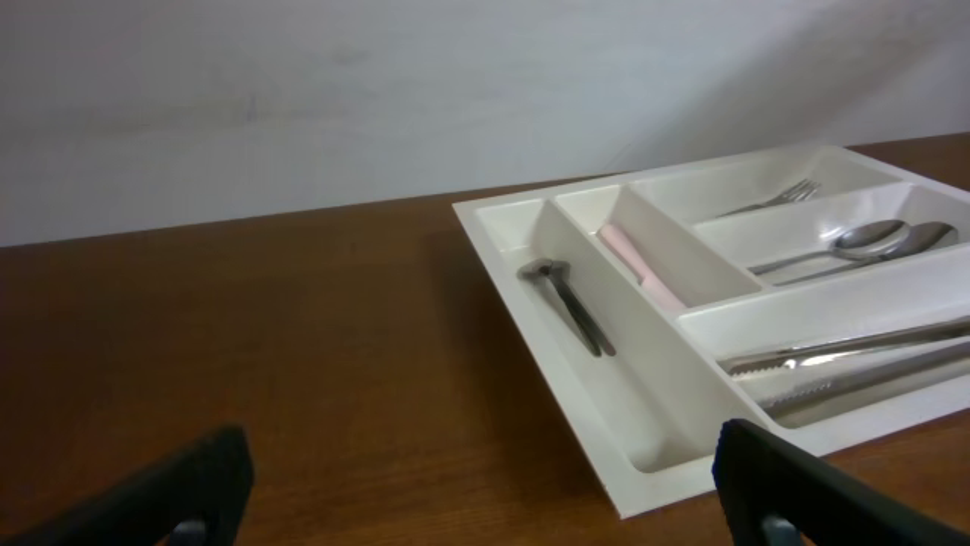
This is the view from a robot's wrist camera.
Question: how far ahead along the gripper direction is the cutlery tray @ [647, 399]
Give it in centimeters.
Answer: 17.7 centimeters

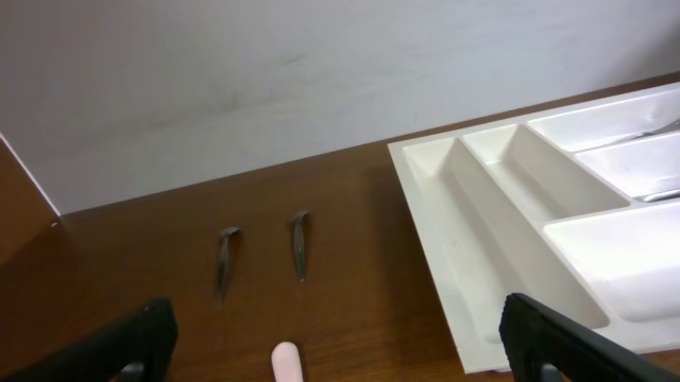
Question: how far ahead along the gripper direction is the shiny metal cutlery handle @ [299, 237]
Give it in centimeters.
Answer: 28.3 centimeters

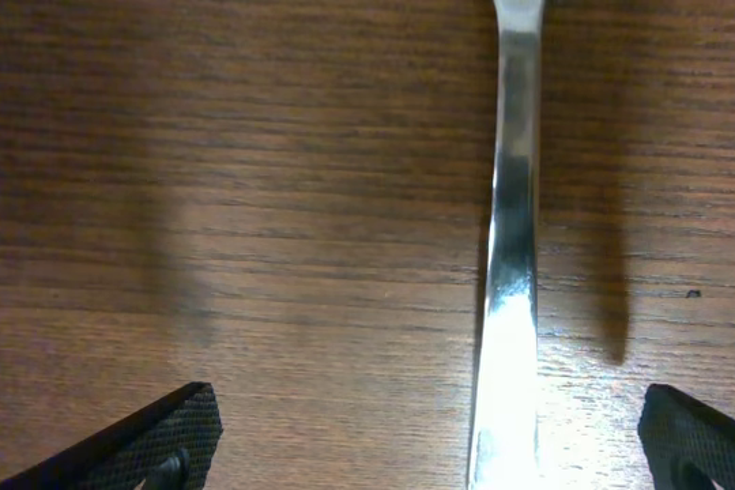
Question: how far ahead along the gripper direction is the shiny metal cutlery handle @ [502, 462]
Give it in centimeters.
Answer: 0.7 centimeters

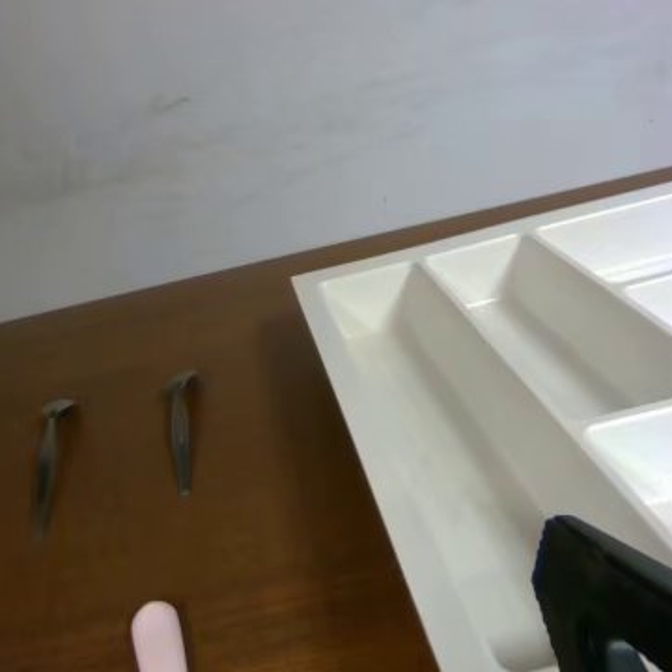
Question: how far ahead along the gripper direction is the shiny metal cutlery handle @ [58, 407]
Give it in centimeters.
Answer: 32.1 centimeters

